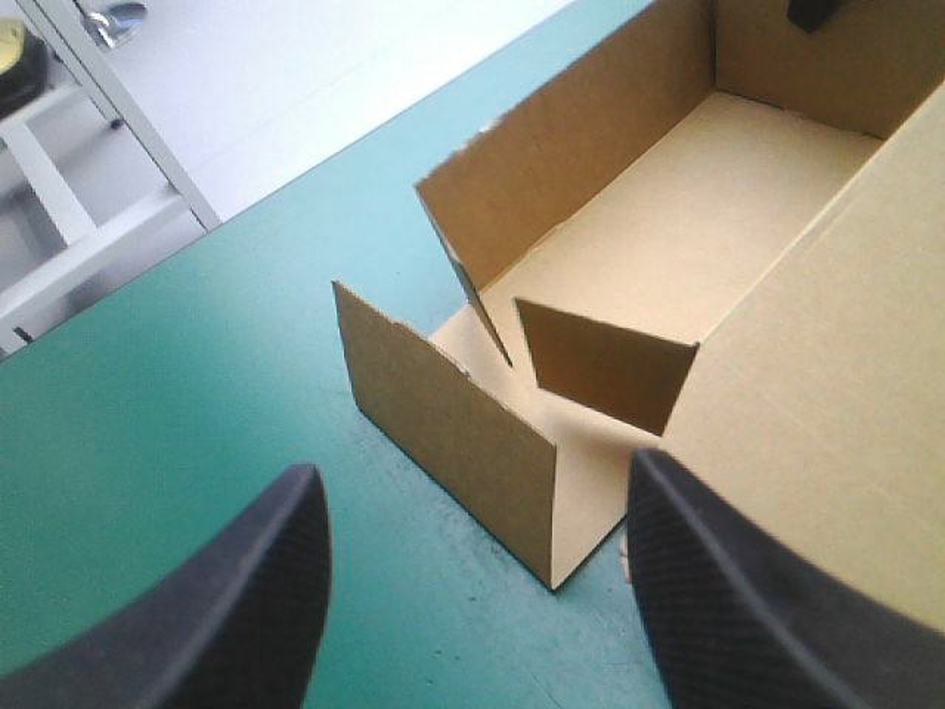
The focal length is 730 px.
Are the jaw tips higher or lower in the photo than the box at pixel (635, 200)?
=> lower
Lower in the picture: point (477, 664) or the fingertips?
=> point (477, 664)
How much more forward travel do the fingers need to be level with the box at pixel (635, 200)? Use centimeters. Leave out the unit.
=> 42.3
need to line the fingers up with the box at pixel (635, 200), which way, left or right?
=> right
